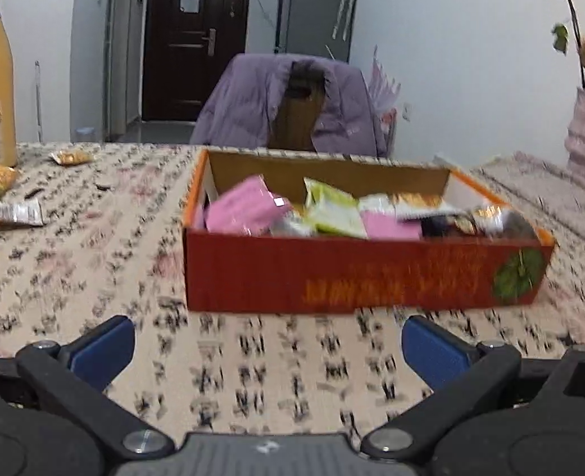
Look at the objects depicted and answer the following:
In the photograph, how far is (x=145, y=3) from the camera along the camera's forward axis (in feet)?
13.185

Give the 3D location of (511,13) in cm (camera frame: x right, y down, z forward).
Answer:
(75.7, -74.2, 113.7)

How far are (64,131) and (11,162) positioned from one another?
7.533 feet

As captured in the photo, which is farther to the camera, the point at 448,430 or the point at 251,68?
the point at 251,68

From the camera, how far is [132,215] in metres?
0.459

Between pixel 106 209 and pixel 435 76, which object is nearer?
pixel 106 209

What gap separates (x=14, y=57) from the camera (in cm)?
218.6

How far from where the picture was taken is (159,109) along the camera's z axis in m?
4.562

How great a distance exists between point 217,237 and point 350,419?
0.147 meters

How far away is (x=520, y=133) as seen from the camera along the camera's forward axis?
1.180 m

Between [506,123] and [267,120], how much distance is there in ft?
2.630

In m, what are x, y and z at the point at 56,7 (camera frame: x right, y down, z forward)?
(-1.526, -1.489, 2.120)

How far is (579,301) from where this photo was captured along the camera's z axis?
1.242ft

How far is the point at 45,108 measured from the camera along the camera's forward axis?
238.9 cm

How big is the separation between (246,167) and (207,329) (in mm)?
250

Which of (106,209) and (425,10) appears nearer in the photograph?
(106,209)

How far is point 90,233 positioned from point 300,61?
103.3cm

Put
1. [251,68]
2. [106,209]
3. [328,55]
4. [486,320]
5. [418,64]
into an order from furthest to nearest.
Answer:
[328,55] → [418,64] → [251,68] → [106,209] → [486,320]

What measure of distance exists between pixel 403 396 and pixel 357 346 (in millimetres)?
57

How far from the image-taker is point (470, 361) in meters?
0.099

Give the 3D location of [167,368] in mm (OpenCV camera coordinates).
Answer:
(-79, 85, 254)

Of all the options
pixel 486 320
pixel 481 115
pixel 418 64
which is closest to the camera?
pixel 486 320

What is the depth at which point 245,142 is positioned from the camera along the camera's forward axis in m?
1.288
